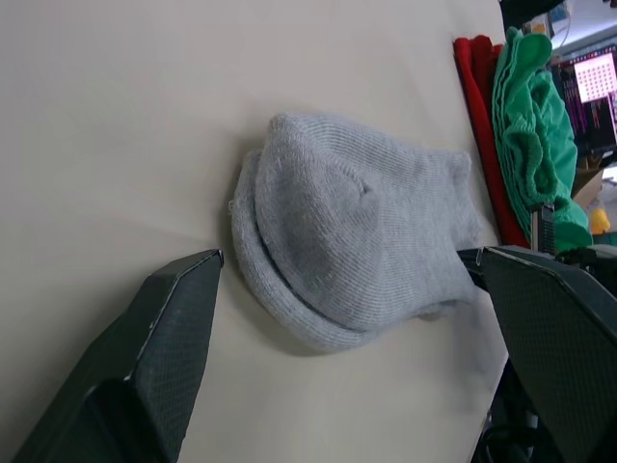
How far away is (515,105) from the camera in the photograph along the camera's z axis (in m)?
0.343

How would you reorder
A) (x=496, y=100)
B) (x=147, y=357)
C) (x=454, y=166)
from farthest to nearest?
1. (x=496, y=100)
2. (x=454, y=166)
3. (x=147, y=357)

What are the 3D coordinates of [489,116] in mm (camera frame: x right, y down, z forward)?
(167, -106, 349)

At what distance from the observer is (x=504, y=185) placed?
34.0 cm

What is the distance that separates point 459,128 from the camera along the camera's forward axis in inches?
11.96

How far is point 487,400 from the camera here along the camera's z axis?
21.7 cm

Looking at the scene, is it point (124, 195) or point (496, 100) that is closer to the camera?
point (124, 195)

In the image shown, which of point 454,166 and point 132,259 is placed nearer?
point 132,259

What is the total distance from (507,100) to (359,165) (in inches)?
11.12

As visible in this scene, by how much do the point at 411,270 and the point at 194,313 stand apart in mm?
97

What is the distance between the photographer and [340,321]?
10.3 cm

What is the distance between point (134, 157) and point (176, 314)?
4.3cm

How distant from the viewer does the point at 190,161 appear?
4.05 inches

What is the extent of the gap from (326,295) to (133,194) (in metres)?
0.054

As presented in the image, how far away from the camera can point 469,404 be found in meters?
0.203

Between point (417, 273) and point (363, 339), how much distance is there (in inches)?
2.17

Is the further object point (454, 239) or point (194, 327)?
point (454, 239)

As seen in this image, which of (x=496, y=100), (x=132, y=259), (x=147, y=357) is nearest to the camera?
(x=147, y=357)

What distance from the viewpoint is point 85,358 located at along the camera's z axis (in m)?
0.059

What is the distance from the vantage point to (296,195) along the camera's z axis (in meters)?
0.095

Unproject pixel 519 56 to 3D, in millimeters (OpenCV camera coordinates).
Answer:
(192, -160, 343)

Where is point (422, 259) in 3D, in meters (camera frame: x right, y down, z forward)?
(0.049, 0.013, 0.164)

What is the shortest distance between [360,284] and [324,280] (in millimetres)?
12
